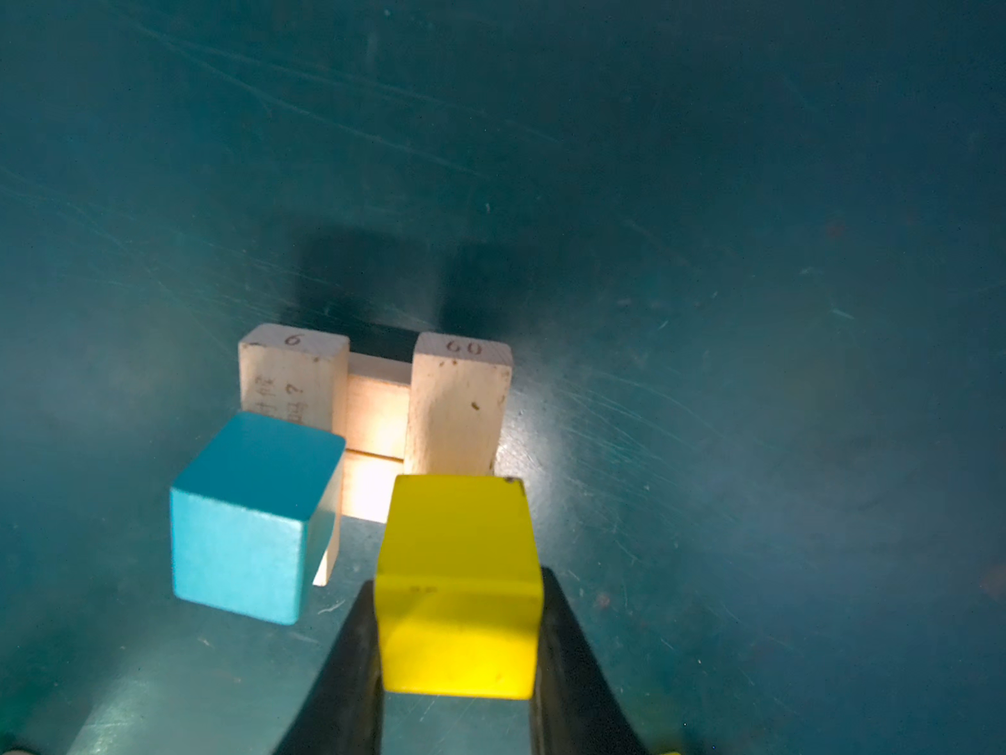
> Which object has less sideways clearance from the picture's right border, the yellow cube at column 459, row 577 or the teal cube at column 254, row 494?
the yellow cube
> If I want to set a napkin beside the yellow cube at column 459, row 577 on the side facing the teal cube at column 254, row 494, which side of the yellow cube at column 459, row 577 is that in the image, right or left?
left
